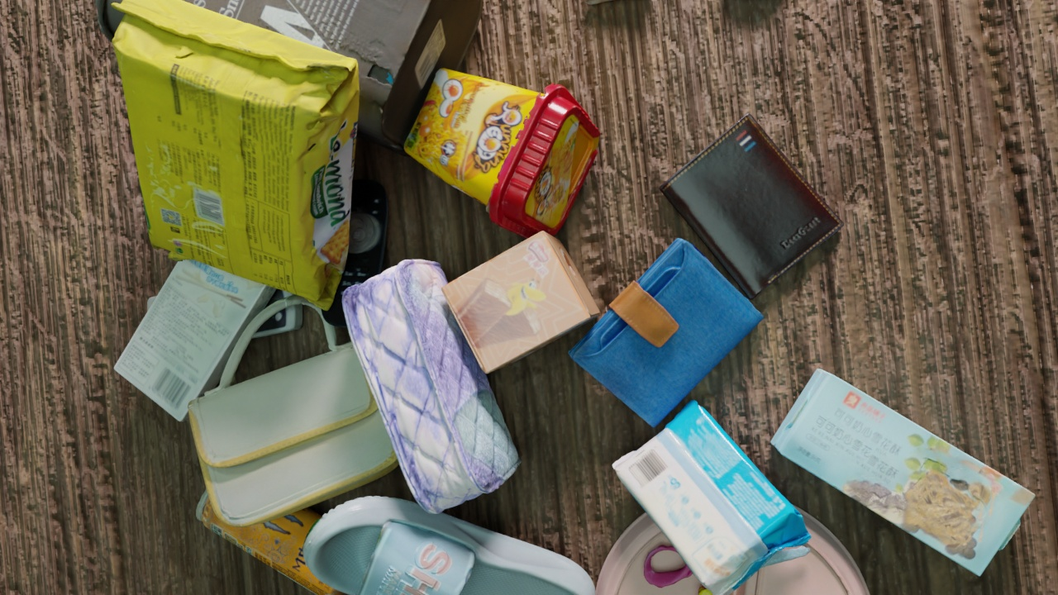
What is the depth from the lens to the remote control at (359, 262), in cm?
67.6
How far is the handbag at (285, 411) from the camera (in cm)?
64.8
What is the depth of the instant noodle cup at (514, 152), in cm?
62.1
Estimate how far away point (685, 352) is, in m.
0.597
